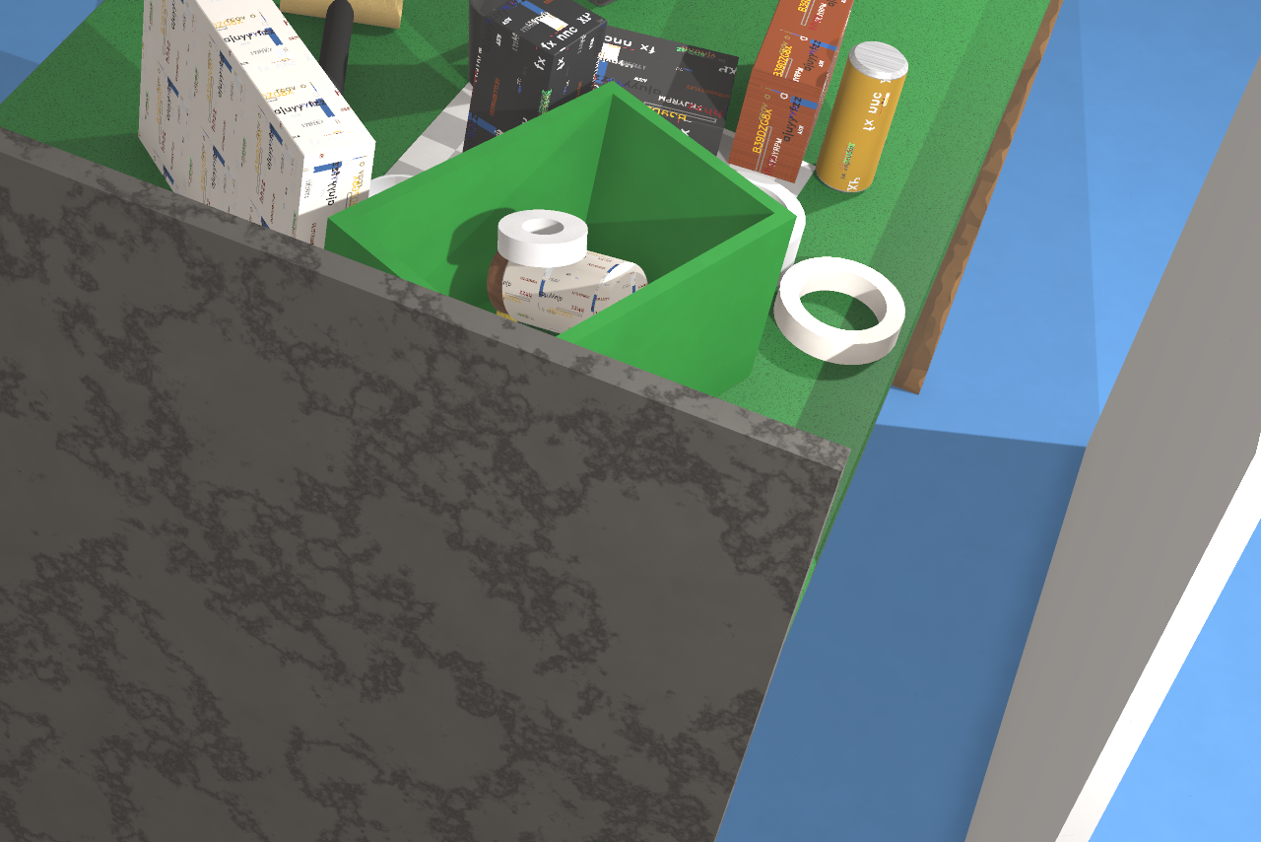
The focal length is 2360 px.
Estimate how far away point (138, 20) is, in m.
2.12
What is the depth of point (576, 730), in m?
1.51
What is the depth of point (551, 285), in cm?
179.1
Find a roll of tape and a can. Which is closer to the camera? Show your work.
Roll of tape: at (542, 238), depth ~ 177.4 cm
Can: at (861, 116), depth ~ 205.9 cm
Comparison: 177.4 < 205.9
Closer: roll of tape
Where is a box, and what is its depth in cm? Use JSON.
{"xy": [248, 116], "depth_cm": 177.2}
